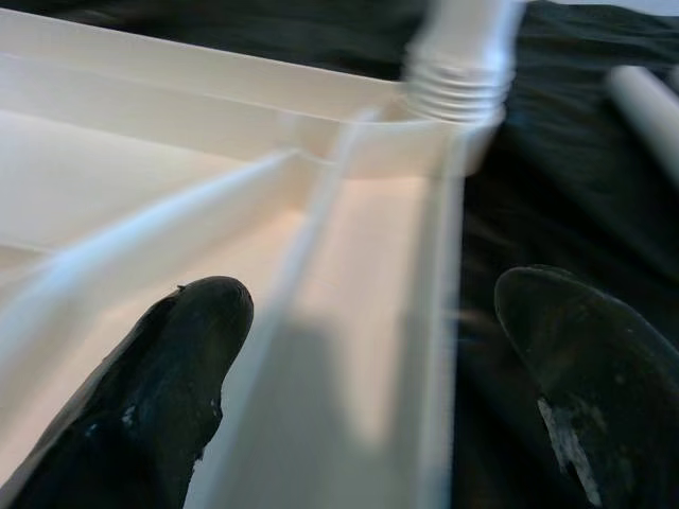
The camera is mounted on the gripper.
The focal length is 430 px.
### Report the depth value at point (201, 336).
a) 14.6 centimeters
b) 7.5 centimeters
b) 7.5 centimeters

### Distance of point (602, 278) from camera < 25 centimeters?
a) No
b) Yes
b) Yes

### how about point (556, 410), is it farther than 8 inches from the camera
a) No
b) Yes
a) No

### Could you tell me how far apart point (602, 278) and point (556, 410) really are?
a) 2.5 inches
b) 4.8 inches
b) 4.8 inches

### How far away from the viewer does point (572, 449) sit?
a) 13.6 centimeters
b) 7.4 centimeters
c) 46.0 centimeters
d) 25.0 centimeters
b) 7.4 centimeters

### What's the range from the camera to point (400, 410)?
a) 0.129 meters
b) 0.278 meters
a) 0.129 meters

